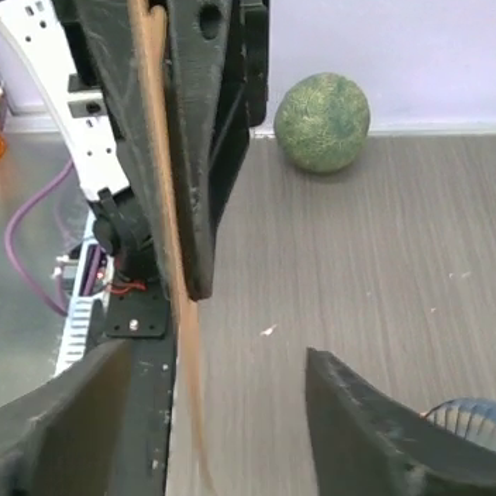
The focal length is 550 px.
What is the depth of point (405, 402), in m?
0.561
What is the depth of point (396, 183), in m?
0.727
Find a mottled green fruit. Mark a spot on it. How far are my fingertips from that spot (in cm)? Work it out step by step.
Where the fingertips would meet: pixel (212, 360), depth: about 14.9 cm
Mottled green fruit: pixel (323, 117), depth: about 65.7 cm
Forward = object depth - fingertip depth = 65.7 - 14.9 = 50.8 cm
Right of the fingertips: about 12.2 cm
Down from the fingertips: about -22.8 cm
Total distance = sqrt(forward^2 + right^2 + down^2) = sqrt(50.8^2 + 12.2^2 + (-22.8)^2) = 57.0 cm
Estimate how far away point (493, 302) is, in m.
0.619
